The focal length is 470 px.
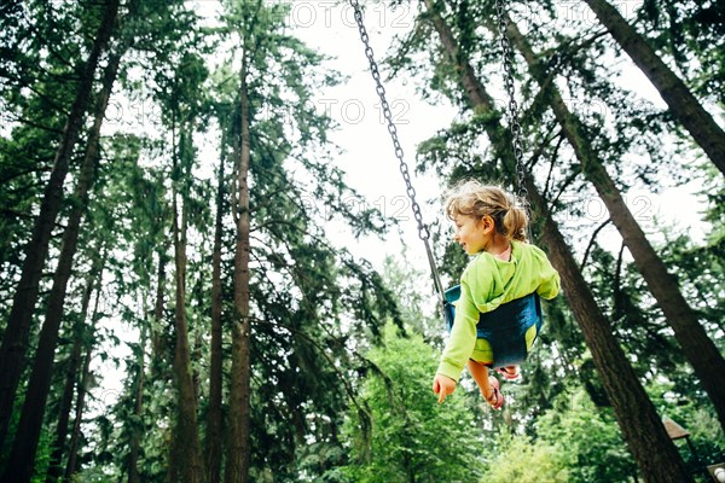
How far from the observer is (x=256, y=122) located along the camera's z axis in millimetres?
11484

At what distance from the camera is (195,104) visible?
9305 mm

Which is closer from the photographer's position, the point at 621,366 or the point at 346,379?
the point at 621,366

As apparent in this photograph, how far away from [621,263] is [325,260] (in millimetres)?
5833

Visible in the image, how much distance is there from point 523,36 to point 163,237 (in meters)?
7.87

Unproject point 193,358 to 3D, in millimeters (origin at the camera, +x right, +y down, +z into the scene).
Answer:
(-4049, 2801, 11312)

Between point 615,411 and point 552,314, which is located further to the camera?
point 552,314

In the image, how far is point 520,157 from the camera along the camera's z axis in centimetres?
283

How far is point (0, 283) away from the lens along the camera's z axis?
10.2 meters

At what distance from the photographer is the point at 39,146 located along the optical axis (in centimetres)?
895

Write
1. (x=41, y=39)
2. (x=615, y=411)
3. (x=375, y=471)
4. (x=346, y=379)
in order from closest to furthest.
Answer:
(x=615, y=411) < (x=41, y=39) < (x=346, y=379) < (x=375, y=471)

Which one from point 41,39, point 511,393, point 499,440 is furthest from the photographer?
point 511,393

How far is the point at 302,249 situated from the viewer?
34.9 ft

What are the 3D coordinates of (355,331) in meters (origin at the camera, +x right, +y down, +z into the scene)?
(-0.15, 2.02, 10.55)

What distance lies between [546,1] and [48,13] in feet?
26.1

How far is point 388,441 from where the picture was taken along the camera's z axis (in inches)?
598

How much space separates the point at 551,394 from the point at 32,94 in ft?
37.9

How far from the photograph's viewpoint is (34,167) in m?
8.45

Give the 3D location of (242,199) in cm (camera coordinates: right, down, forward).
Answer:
(-243, -84, 950)

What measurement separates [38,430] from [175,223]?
5093mm

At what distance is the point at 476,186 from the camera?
2.53 m

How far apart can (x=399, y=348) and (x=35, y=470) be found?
11243 millimetres
